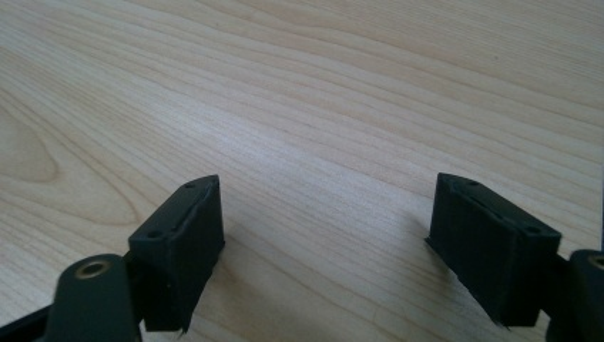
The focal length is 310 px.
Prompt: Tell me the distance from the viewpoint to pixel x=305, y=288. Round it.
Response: About 10 cm.

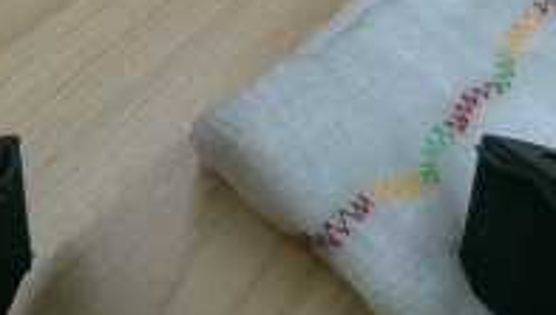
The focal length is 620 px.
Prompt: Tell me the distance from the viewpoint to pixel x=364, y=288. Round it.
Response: About 9 cm.

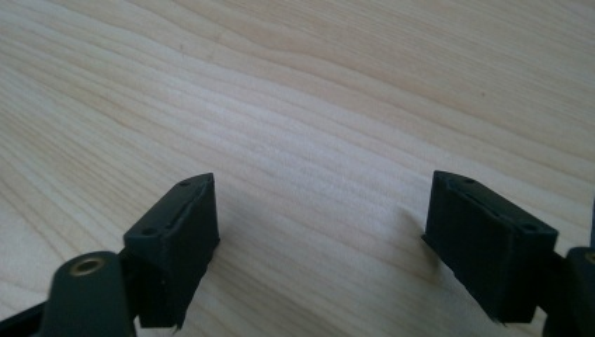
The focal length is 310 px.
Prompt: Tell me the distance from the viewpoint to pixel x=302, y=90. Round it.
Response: About 14 cm.

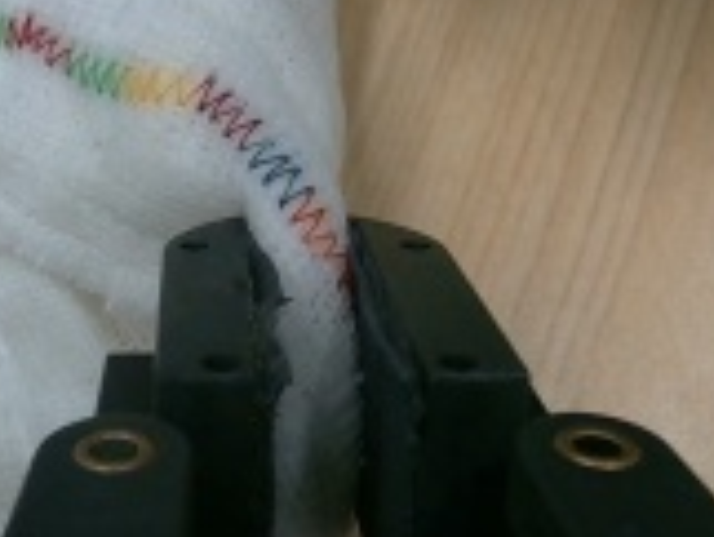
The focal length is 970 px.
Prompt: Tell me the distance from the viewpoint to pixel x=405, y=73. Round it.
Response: About 14 cm.

